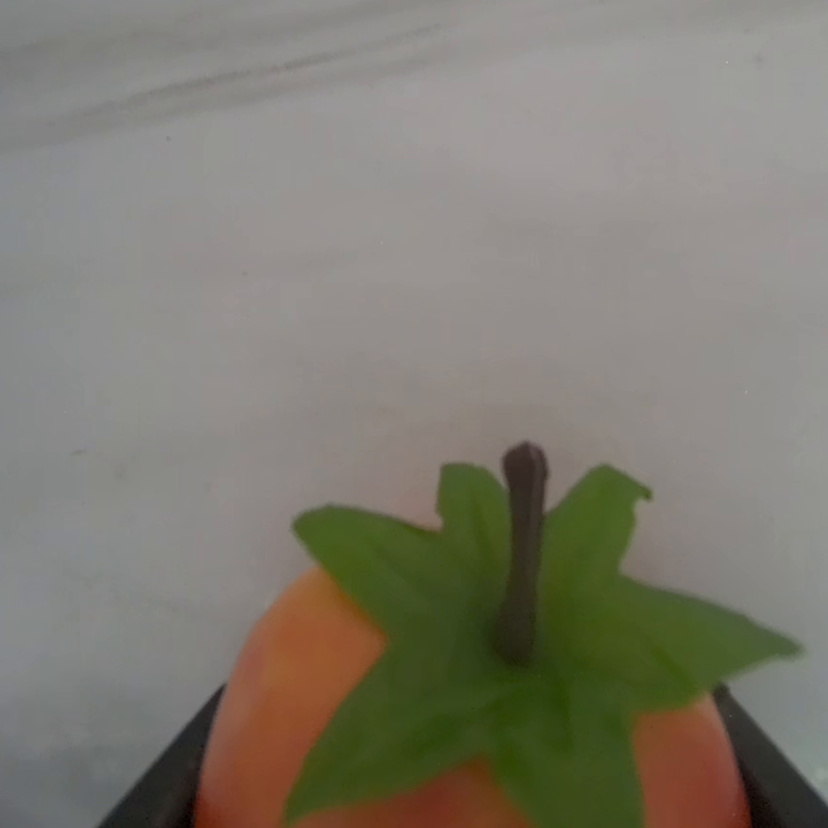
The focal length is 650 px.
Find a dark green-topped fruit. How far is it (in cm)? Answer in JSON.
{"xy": [471, 770], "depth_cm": 5.9}
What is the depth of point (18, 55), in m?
0.11
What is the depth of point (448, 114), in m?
0.11
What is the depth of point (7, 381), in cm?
10.9
